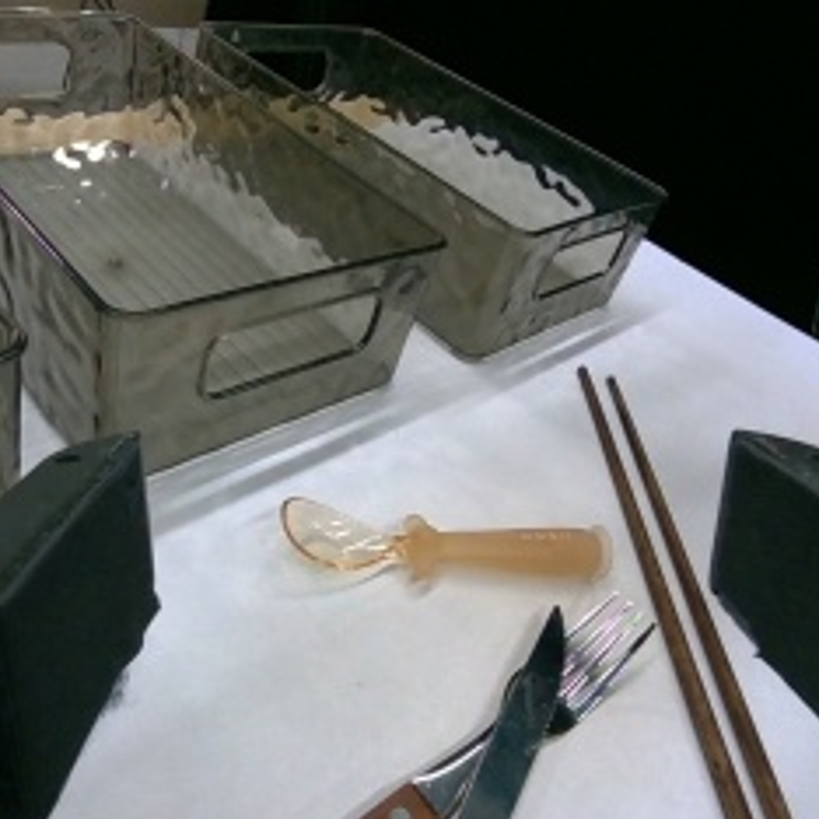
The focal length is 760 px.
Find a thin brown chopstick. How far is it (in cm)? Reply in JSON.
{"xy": [687, 670], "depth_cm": 27.3}
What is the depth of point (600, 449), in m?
0.366
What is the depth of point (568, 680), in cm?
25.9
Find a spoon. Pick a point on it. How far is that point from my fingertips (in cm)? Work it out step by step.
Where the fingertips would meet: pixel (439, 471), depth: about 11.4 cm
Spoon: pixel (568, 551), depth: about 28.7 cm
Ahead = object depth - fingertip depth = 28.7 - 11.4 = 17.3 cm
Right of the fingertips: about 6.4 cm
Down from the fingertips: about 4.2 cm
Distance = sqrt(ahead^2 + right^2 + down^2) = sqrt(17.3^2 + 6.4^2 + 4.2^2) = 18.9 cm
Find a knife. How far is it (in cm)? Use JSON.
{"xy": [530, 698], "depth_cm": 24.2}
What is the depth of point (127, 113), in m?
0.458
